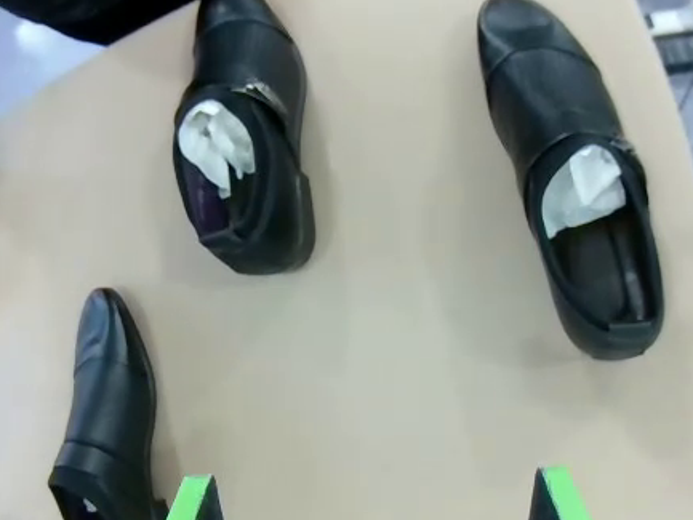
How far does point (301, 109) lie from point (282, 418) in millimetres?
248

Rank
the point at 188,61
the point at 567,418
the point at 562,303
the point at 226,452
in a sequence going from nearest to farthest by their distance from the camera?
the point at 562,303
the point at 567,418
the point at 226,452
the point at 188,61

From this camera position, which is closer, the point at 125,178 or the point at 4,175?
the point at 125,178

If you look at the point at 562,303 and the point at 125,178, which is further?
the point at 125,178

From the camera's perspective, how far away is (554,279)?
12.73 inches

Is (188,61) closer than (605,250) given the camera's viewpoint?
No

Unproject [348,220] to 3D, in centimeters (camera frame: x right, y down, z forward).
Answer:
(0.1, -3.1, 44.9)

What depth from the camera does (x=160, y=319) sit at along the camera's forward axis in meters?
0.500

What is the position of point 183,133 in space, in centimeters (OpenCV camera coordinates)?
(-11.5, -9.1, 39.8)

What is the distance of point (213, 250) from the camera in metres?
0.393

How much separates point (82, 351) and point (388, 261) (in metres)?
0.286

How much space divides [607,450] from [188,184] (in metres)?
0.353

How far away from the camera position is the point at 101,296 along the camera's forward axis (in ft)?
1.612

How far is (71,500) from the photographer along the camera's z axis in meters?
0.415

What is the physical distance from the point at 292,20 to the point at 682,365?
420mm

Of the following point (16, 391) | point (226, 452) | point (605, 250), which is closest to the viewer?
point (605, 250)

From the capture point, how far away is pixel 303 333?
45.3 cm

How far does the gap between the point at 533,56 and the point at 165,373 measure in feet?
1.292

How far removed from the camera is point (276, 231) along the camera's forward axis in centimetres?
39.9

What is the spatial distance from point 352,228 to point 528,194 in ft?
0.515

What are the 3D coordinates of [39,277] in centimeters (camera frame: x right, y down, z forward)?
(-32.5, 1.2, 55.9)

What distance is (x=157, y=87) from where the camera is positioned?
1.726 feet

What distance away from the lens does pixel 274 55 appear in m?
0.434
